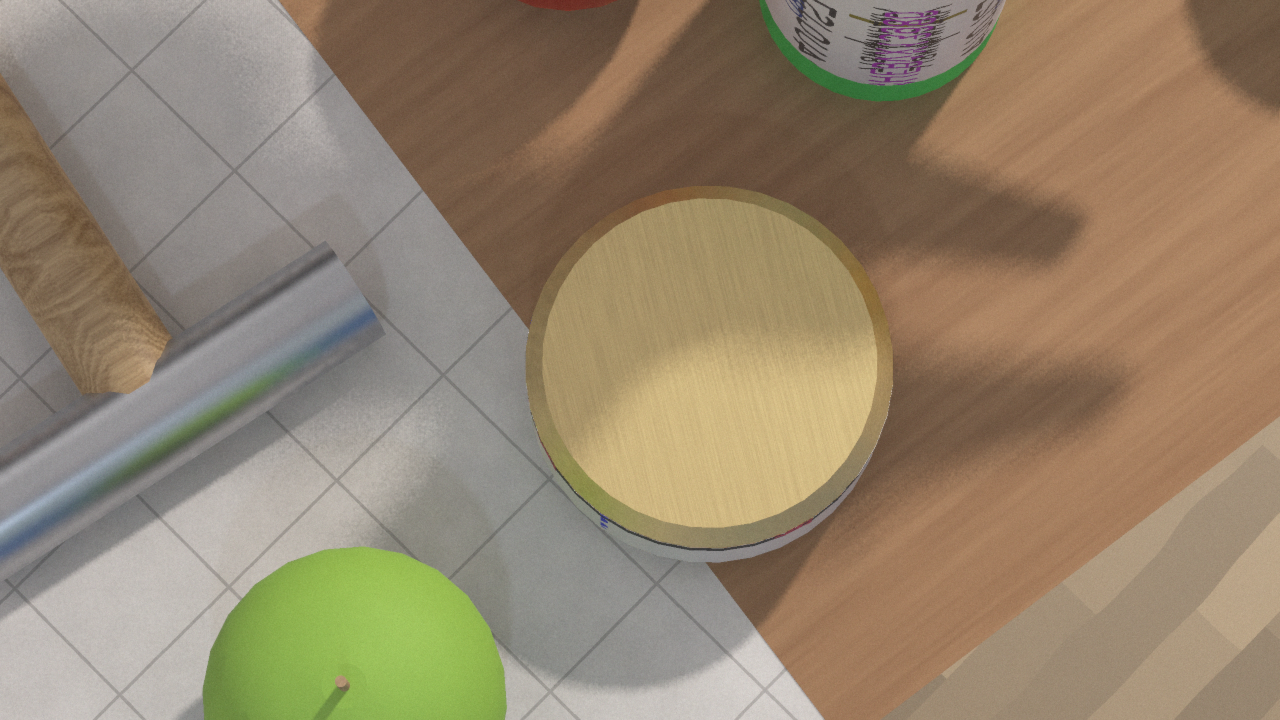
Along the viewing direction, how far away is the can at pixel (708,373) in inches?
31.7 inches

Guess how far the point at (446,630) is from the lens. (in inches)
30.5 inches

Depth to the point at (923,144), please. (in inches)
33.5 inches

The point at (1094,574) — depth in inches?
57.6 inches

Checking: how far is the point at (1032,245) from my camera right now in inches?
33.3 inches

